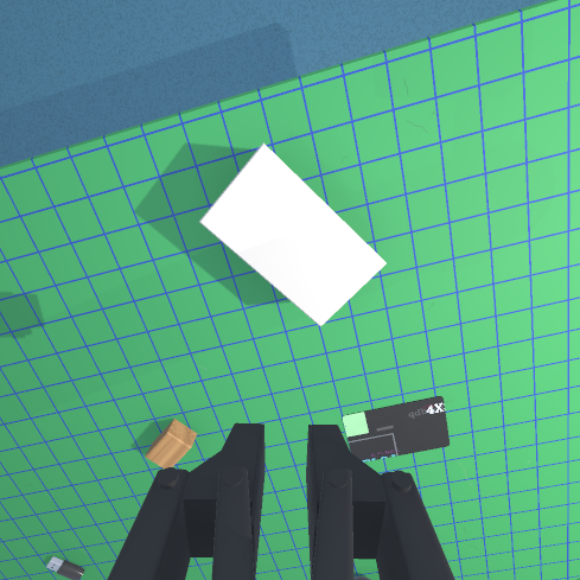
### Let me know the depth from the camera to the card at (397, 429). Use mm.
279 mm from the camera.

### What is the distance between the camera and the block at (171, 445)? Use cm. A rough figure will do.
Looks like 27 cm.

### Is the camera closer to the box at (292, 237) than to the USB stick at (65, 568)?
yes

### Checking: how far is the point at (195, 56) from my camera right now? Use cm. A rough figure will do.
Its depth is about 88 cm.

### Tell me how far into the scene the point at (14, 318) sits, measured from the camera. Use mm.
Its depth is about 255 mm.

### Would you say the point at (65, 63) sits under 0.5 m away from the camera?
no

